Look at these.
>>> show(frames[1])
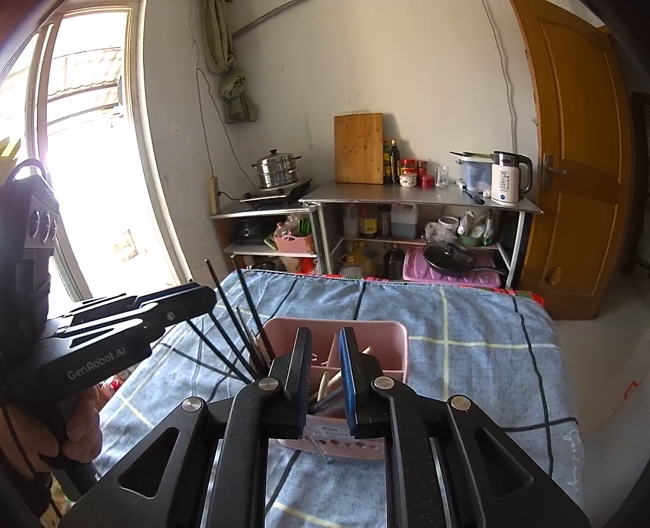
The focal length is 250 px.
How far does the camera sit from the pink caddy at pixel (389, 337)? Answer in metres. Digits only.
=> 0.242
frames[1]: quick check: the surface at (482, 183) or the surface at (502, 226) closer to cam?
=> surface at (482, 183)
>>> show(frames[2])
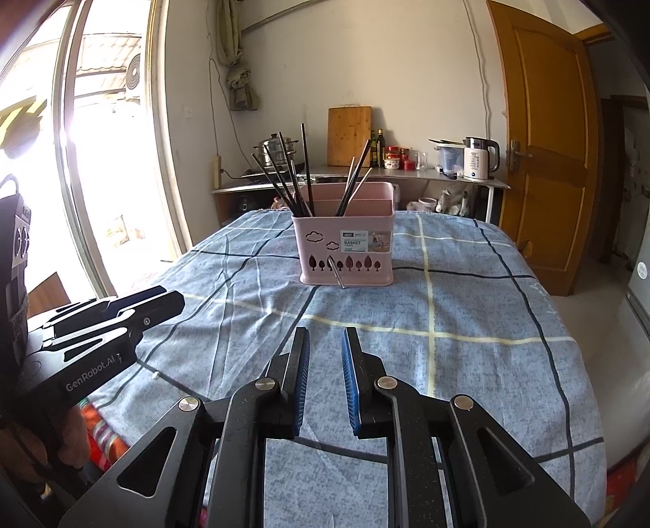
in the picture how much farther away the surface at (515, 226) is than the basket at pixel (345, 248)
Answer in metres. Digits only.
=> 0.807
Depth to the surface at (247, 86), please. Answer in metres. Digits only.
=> 1.497
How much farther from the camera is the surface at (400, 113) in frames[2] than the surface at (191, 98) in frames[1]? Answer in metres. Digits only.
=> 0.281
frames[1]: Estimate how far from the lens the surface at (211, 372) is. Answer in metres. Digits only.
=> 0.374
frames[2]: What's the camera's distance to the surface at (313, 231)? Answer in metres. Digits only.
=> 0.355
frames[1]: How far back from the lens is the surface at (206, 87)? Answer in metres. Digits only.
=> 1.158
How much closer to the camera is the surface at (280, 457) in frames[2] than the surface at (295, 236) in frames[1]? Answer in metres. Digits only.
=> 1.183
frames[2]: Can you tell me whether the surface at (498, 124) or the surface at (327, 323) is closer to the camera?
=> surface at (327, 323)
